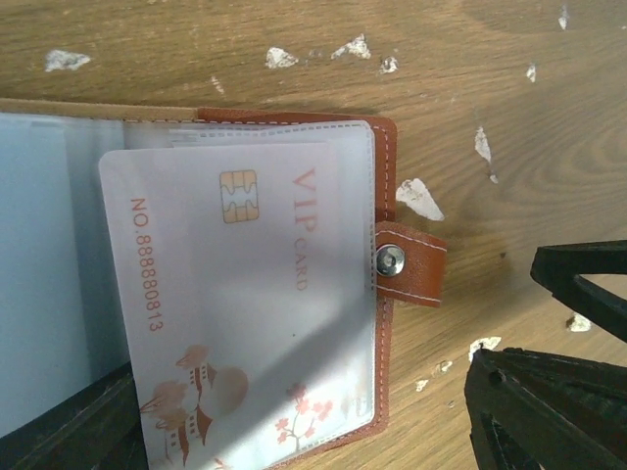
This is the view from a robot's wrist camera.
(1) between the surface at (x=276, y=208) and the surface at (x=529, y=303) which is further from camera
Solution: The surface at (x=529, y=303).
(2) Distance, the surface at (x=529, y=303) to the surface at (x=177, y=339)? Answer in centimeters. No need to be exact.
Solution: 15cm.
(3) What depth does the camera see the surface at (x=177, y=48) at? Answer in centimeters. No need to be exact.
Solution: 9cm.
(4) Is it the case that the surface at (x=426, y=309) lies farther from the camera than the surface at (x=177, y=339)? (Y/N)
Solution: Y.
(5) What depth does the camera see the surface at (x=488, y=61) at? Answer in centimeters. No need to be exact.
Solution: 13cm.
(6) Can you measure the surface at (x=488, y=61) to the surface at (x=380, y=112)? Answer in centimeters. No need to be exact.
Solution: 5cm.
